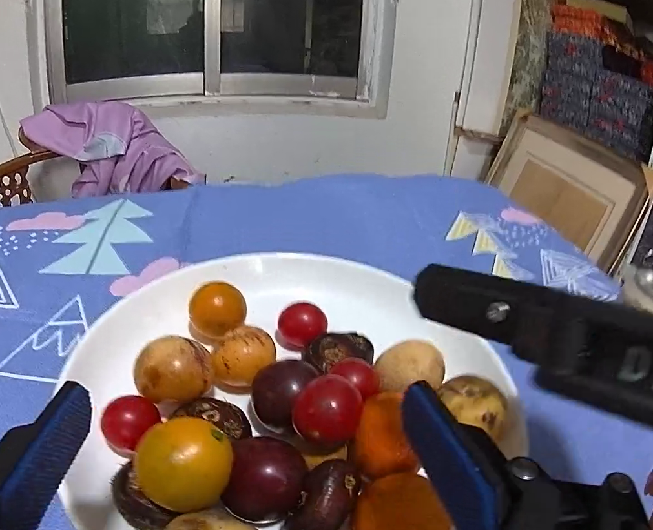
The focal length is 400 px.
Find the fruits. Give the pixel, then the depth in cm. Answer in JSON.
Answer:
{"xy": [264, 478], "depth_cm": 14.0}

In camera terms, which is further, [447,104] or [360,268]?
[447,104]

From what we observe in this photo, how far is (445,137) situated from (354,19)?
0.55m

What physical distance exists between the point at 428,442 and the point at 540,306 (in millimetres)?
46

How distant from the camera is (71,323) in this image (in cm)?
24.8

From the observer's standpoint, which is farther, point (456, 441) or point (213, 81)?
point (213, 81)

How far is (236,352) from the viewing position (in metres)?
0.21

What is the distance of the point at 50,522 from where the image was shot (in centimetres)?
12.8

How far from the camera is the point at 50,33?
90.6 cm

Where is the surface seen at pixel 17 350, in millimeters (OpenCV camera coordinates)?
(-216, 61, 214)

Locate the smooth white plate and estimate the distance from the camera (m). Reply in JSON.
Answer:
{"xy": [342, 279], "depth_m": 0.297}

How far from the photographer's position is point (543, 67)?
4.247 ft

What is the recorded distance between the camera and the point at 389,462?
0.509 ft

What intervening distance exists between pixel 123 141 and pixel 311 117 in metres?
0.64

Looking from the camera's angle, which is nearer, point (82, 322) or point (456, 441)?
point (456, 441)

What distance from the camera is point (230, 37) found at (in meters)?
1.14

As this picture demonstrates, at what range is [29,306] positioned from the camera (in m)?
0.25

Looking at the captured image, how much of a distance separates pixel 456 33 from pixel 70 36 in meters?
1.34

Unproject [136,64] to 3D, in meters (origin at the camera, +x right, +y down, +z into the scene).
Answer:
(-0.608, -0.694, 1.111)
